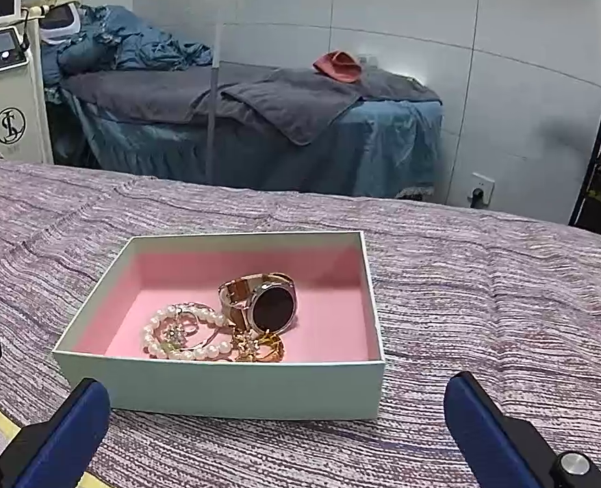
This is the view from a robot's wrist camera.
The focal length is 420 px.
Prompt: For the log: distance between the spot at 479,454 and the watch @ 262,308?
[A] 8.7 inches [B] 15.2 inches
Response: [A]

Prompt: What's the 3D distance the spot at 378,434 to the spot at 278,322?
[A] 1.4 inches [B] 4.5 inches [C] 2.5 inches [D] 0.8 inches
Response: [B]

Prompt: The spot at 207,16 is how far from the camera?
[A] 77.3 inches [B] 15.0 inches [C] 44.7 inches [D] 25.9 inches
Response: [A]

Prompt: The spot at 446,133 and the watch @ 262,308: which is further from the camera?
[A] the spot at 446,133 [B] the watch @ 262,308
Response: [A]

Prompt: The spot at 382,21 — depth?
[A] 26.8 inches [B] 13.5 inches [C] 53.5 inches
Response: [C]

